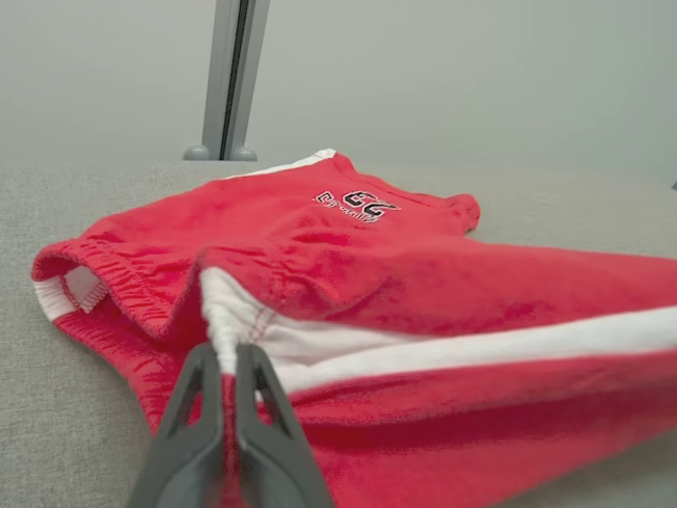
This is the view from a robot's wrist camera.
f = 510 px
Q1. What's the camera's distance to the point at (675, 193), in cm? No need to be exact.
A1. 69 centimetres.

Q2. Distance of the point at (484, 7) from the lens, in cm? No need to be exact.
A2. It's about 81 centimetres away.

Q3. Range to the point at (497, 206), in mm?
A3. I'd say 485 millimetres.

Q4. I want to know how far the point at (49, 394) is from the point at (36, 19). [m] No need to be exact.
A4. roughly 0.56 metres

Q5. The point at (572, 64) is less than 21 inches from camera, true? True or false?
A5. False.

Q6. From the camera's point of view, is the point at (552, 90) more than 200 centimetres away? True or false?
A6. False.

